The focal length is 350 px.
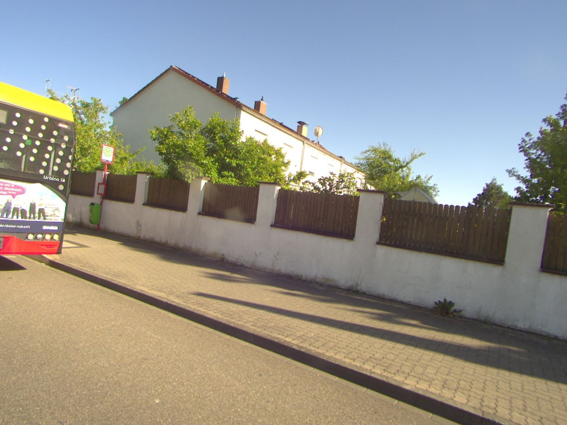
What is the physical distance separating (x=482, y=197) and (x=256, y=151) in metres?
16.7

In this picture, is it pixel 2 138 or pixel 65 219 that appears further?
pixel 2 138

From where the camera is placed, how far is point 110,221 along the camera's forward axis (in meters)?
12.3

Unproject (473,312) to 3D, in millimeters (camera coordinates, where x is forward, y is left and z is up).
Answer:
(6190, -3346, -1697)

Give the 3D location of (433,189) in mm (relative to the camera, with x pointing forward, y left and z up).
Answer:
(15881, -6705, 997)

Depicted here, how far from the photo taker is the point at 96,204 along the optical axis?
12.2m

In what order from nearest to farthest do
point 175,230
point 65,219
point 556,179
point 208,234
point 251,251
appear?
point 65,219 → point 556,179 → point 251,251 → point 208,234 → point 175,230

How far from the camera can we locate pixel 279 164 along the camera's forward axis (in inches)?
553

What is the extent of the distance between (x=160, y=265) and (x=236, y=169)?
4.44 meters

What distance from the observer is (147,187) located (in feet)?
37.5

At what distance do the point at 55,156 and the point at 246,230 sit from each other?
4.41 meters

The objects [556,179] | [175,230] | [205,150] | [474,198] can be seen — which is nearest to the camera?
[556,179]

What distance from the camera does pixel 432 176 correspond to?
16.5 metres

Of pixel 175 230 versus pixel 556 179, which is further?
pixel 175 230

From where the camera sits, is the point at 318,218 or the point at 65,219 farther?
the point at 318,218

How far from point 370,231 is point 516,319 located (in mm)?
2832

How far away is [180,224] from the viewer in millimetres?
10398

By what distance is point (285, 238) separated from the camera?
8.36 meters

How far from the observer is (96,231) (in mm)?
12719

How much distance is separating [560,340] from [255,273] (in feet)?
19.0

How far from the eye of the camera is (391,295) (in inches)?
274

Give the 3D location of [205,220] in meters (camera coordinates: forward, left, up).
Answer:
(9.84, 2.21, -0.22)

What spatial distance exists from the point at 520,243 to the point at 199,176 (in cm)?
773
